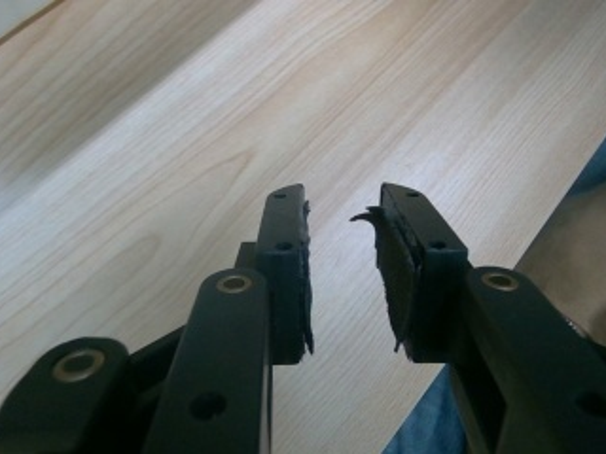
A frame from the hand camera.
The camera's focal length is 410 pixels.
Ranking pixel (589, 328) and pixel (199, 227) by depth, the farther comes out as pixel (589, 328).
The range from the camera to pixel (188, 241) is 158 millimeters.
As the crow flies, pixel (12, 254) to pixel (89, 144) is 46 millimeters.
As the crow flies, pixel (589, 328) to pixel (199, 227) is 218 millimeters.
